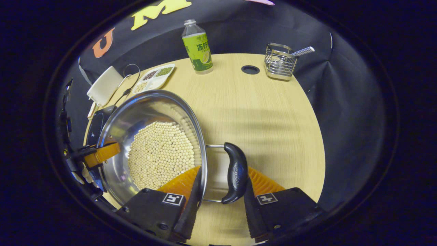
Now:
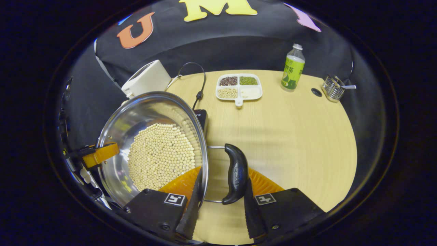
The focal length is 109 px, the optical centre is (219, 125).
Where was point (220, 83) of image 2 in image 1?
[143, 78]
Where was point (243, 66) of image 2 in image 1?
[181, 57]
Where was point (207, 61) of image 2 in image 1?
[149, 58]
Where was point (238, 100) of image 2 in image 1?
hidden
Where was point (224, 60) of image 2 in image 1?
[162, 55]
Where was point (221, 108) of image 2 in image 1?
hidden
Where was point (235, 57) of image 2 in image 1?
[171, 50]
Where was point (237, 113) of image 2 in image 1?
hidden
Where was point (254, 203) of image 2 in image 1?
on the gripper
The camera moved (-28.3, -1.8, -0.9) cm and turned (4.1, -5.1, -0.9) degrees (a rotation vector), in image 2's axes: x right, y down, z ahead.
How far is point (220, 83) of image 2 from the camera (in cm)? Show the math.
In image 1: (143, 78)
Lens distortion: too large to triangulate
Estimated depth ≈ 38.4 cm
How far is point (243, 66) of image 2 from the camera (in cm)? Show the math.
In image 1: (181, 57)
Lens distortion: too large to triangulate
Estimated depth ≈ 50.0 cm
